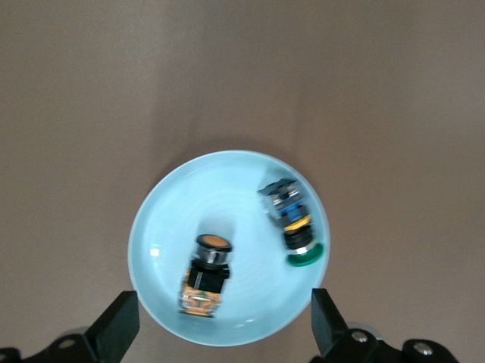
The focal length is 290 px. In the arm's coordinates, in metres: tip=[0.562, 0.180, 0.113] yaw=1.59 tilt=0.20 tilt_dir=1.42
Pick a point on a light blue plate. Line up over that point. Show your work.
Light blue plate: at (208, 196)
Going straight down, the gripper lands at: (212, 246)
Gap right in the image: about -0.001 m
Gap up in the image: about 0.039 m
Image right, in the arm's axes = (cos(yaw), sin(yaw)) = (cos(1.59), sin(1.59)) = (-0.019, 1.000)
Image up, in the arm's axes = (-sin(yaw), cos(yaw)) = (-1.000, -0.019)
Move = gap right * image right + gap up * image up = -0.001 * (-0.019, 1.000) + 0.039 * (-1.000, -0.019) = (-0.039, -0.002) m
New position = tip + move = (0.562, 0.180) + (-0.039, -0.002) = (0.523, 0.178) m
Length of the move = sqrt((-0.039)^2 + (-0.002)^2) = 0.039 m
Lined up to begin with (within 0.02 m)? 0.039 >= 0.02, so no
